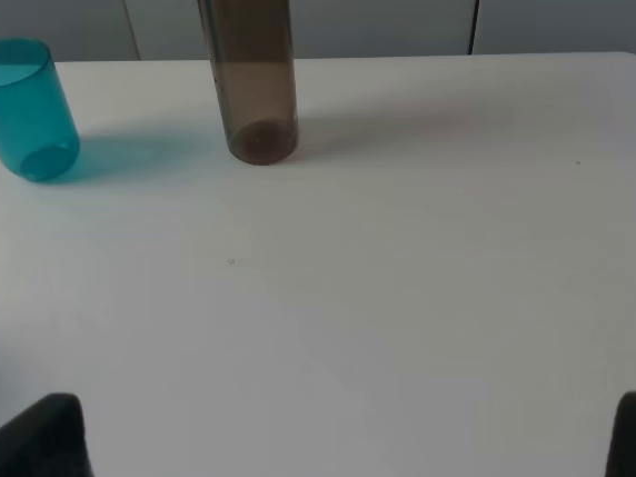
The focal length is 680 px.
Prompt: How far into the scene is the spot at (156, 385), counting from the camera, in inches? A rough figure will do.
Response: 17 inches

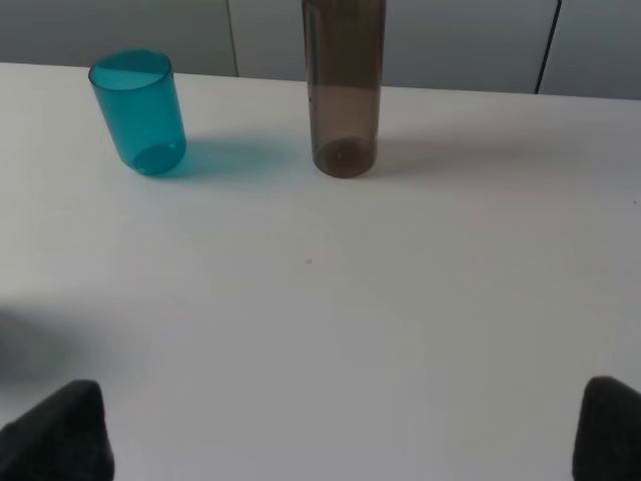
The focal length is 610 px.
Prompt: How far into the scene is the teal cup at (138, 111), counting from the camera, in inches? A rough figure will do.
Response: 20 inches

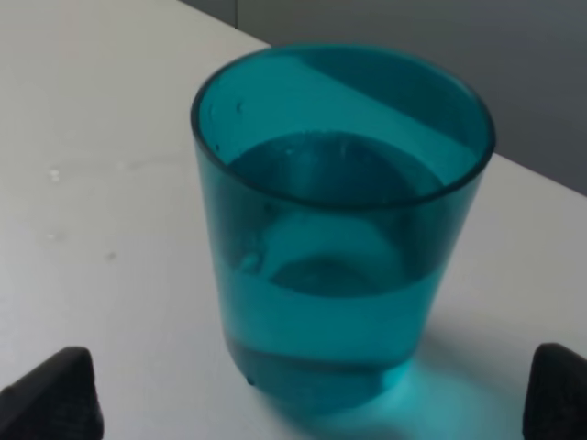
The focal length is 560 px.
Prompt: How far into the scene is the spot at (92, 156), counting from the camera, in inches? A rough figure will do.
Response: 11 inches

